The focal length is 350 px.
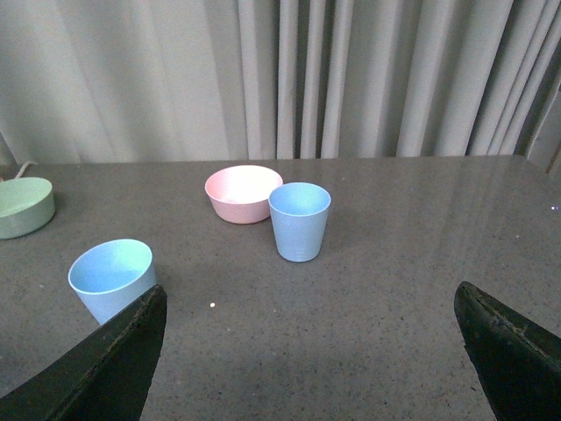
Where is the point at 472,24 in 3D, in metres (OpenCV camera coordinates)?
(0.320, -0.317, 0.575)

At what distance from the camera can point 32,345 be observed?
0.353 m

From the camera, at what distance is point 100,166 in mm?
715

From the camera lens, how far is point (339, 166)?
69.3 cm

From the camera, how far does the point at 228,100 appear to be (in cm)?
65.8

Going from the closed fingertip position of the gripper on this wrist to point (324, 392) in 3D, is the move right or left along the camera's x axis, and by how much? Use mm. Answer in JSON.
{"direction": "right", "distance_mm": 31}

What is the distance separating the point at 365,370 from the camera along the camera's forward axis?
12.74 inches

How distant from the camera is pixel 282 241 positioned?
17.27 inches

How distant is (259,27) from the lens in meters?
0.580

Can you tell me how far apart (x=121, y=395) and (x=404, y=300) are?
0.368 m

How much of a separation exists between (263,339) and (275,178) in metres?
0.284

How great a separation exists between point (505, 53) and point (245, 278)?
573 millimetres

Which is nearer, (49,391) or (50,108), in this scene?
(49,391)

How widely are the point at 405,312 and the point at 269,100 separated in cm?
45.5

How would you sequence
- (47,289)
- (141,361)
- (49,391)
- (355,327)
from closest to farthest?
(49,391), (141,361), (355,327), (47,289)

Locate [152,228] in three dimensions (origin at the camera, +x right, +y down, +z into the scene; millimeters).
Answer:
(-192, 21, 523)

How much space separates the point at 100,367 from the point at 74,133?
76.4 cm

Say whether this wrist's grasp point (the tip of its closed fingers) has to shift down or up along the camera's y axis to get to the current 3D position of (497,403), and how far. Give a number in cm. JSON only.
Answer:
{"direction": "down", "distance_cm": 2.3}

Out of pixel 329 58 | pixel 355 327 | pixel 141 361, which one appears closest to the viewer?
pixel 141 361

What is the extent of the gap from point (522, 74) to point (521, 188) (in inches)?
7.74

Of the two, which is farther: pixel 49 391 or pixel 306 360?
pixel 306 360

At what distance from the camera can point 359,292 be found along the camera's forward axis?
406mm

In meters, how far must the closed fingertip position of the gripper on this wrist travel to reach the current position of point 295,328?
0.282

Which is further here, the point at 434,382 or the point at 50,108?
the point at 50,108

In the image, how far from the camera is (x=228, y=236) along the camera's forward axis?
0.503 meters

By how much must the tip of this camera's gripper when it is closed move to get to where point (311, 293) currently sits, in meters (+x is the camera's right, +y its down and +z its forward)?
(0.028, 0.069, 0.307)

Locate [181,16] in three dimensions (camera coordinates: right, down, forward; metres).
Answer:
(-0.164, -0.330, 0.575)
